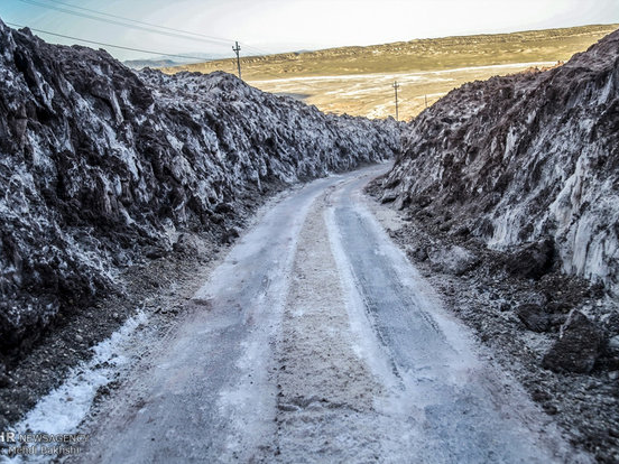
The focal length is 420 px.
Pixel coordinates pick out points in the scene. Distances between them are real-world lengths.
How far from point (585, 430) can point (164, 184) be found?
641 inches

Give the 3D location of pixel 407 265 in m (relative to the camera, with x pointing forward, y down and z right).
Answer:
(14.30, 1.11, 3.31)

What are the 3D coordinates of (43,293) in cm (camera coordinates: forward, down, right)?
(941, 135, -590)

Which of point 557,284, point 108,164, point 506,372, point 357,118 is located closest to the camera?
point 506,372

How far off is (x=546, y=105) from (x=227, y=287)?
495 inches

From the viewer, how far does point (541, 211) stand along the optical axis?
40.1ft

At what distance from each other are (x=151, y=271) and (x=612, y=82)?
47.9 feet

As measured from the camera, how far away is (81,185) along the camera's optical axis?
43.3 ft

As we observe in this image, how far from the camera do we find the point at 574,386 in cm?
727

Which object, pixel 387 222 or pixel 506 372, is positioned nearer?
pixel 506 372

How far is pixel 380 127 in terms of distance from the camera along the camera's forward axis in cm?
6847

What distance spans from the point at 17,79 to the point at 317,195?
66.4ft

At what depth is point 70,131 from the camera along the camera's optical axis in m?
13.9

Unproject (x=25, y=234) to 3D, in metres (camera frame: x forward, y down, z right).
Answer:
(9.82, 0.06, -6.57)

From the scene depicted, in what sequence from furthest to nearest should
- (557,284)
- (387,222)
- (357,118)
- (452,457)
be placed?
(357,118) → (387,222) → (557,284) → (452,457)

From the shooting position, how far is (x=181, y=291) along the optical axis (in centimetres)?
1287

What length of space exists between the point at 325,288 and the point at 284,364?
411 cm

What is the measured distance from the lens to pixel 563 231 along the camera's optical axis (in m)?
10.8

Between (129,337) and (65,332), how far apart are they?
135 cm

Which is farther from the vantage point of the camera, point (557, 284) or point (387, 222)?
point (387, 222)

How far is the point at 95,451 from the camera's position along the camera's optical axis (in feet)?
21.4

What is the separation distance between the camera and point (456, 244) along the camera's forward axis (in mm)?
14986

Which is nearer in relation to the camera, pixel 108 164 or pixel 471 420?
pixel 471 420
